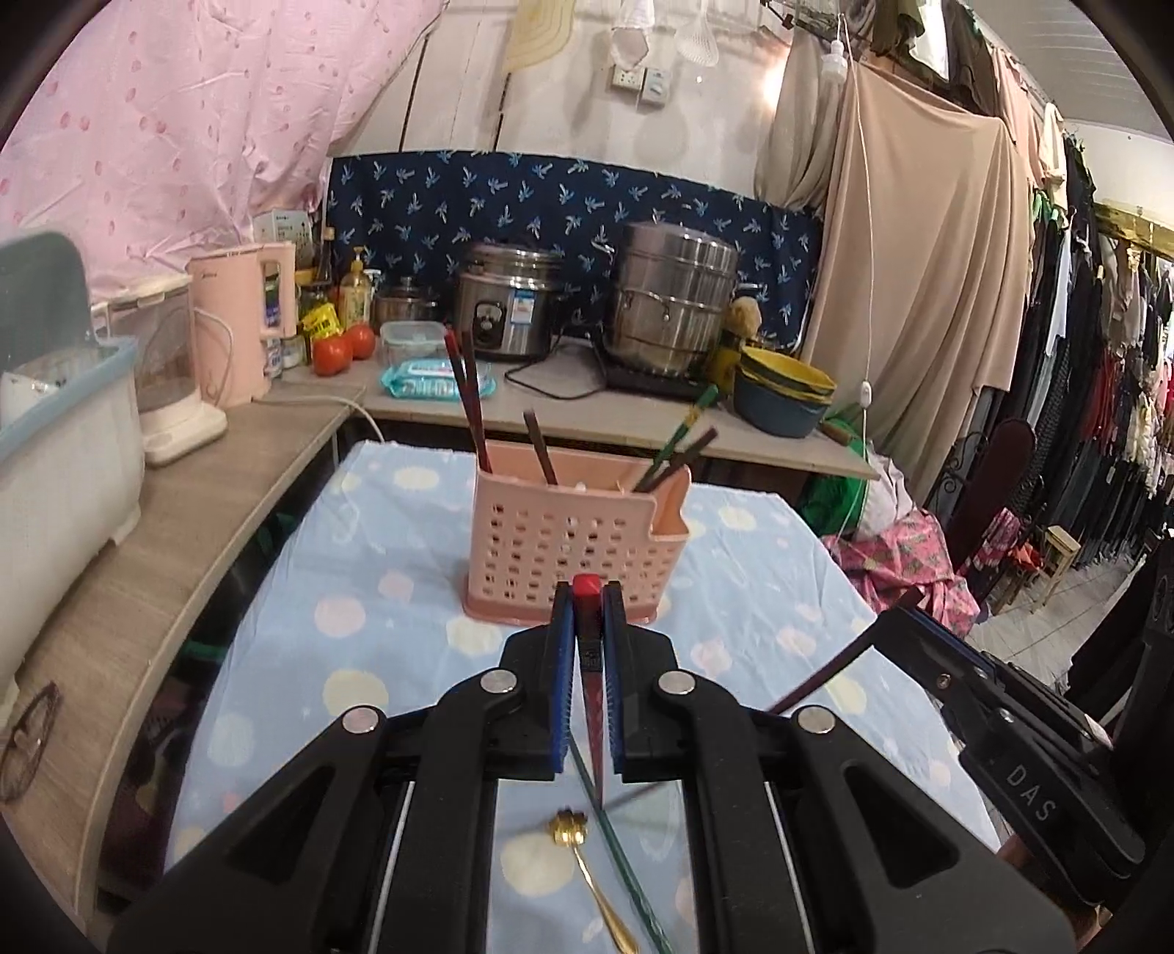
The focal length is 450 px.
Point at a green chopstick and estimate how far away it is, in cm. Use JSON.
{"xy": [621, 862], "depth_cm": 21.4}
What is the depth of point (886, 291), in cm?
106.0
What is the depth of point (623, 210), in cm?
107.2
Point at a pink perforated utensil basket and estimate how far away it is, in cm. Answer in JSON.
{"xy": [536, 534], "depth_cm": 34.5}
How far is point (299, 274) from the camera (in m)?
0.873
